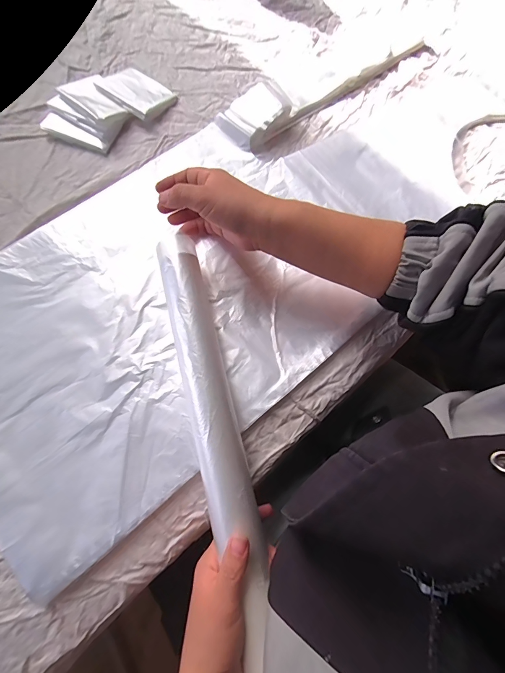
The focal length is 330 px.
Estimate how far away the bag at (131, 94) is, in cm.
43.6
